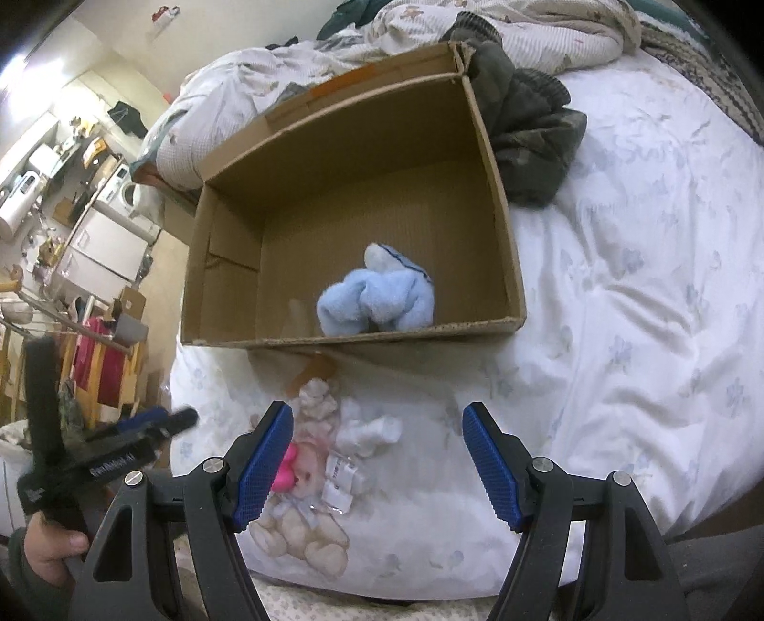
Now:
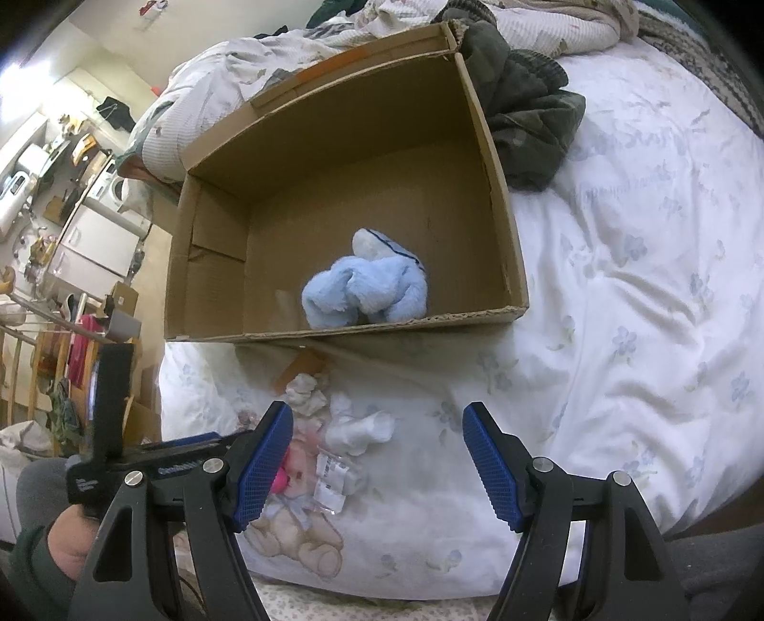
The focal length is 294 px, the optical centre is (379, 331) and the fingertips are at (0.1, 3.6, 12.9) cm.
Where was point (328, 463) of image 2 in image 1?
[338, 464]
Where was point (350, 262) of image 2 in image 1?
[362, 274]
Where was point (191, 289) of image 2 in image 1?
[207, 296]
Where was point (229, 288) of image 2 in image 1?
[243, 296]
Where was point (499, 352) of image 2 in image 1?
[501, 360]
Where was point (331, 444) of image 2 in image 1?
[341, 446]
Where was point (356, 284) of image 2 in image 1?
[369, 295]
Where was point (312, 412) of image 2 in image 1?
[323, 416]
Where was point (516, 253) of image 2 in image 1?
[515, 268]
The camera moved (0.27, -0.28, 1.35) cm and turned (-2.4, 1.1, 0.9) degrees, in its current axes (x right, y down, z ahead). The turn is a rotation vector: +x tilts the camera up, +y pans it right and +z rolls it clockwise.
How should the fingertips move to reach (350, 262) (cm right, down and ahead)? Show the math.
In image 1: (362, 274)
Lens distortion: small
With the camera's turn undone = (362, 274) rotated by (2.4, -1.1, -0.9) degrees = (355, 261)
Disparity in x = 355 − 350 = 5 px, too small to triangulate
Depth by eye ≈ 17.8 cm
Right of the camera = (x − centre x) × depth / focal length = (350 − 379) × 17.8 / 294 = -1.8 cm
Down from the camera = (y − centre y) × depth / focal length = (262 − 331) × 17.8 / 294 = -4.2 cm
From the fingertips = (right, down, depth) − fingertips = (-1.8, -4.2, 17.8) − (0.1, 3.6, 12.9) = (-1.9, -7.8, 4.9) cm
Would the fingertips close on that exact spot? no
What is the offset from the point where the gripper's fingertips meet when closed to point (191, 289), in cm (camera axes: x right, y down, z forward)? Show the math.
In image 1: (207, 296)
Lens distortion: too large to triangulate
Depth by eye ≈ 24.6 cm
Right of the camera ≈ -18.6 cm
Down from the camera ≈ -4.1 cm
From the fingertips = (right, down, depth) − fingertips = (-18.6, -4.1, 24.6) − (0.1, 3.6, 12.9) = (-18.7, -7.7, 11.7) cm
Would the fingertips close on that exact spot? no
